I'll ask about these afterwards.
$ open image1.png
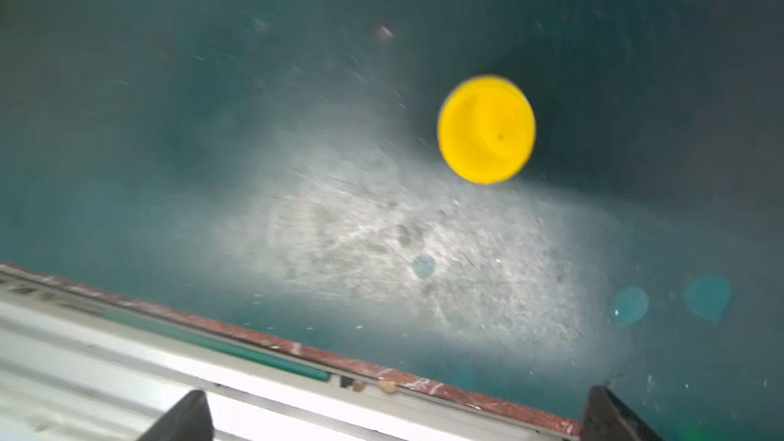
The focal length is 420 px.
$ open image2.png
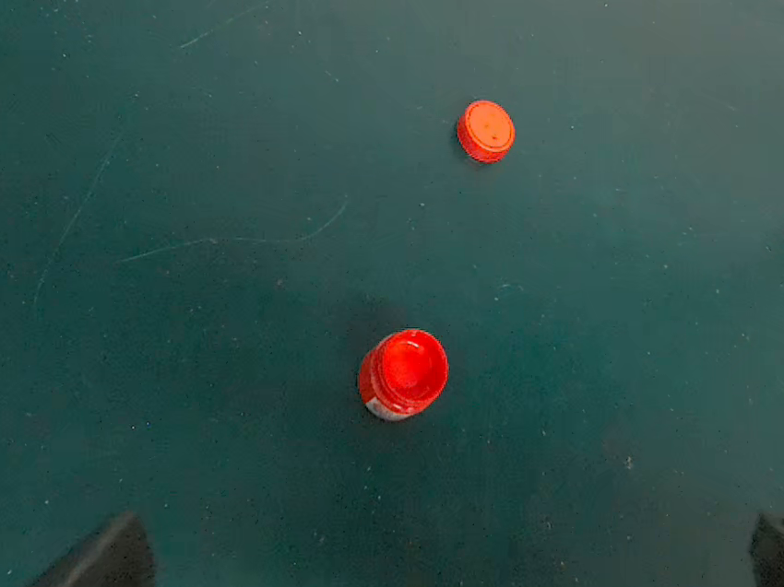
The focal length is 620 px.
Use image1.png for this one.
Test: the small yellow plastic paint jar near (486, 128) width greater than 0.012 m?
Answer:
Yep
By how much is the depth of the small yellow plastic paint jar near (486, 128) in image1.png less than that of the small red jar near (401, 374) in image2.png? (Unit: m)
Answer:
0.126 m
